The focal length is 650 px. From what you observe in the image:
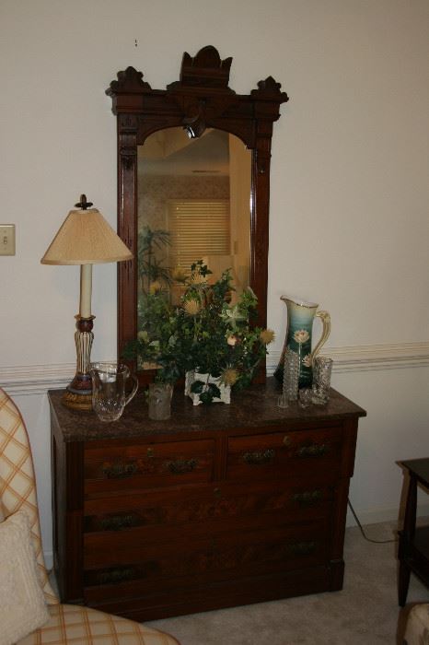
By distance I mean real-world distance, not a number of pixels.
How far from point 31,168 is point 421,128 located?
1620 mm

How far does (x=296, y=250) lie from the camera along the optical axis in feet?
8.72

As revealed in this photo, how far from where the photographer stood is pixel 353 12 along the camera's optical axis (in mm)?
2568

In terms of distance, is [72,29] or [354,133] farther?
[354,133]

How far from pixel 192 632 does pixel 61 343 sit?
1.14 meters

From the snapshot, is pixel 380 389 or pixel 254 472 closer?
pixel 254 472

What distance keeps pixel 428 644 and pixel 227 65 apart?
1.94 m

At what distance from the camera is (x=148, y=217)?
2.39 m

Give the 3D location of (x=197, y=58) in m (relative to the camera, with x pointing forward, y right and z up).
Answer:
(2.31, -0.06, 0.94)

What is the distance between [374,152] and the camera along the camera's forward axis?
271 centimetres

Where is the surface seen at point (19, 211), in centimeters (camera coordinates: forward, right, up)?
(229, -69, 39)

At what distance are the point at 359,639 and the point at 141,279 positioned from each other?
1504 millimetres

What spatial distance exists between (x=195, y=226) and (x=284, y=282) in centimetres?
47

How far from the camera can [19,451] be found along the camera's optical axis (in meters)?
1.87

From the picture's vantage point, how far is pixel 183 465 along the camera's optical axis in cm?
222

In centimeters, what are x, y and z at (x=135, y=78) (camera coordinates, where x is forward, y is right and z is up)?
(227, -27, 85)

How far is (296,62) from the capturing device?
99.4 inches

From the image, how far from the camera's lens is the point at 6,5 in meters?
2.17

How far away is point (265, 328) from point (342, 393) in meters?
0.53

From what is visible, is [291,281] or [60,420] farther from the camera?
[291,281]

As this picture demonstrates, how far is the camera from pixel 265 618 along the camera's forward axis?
238 centimetres
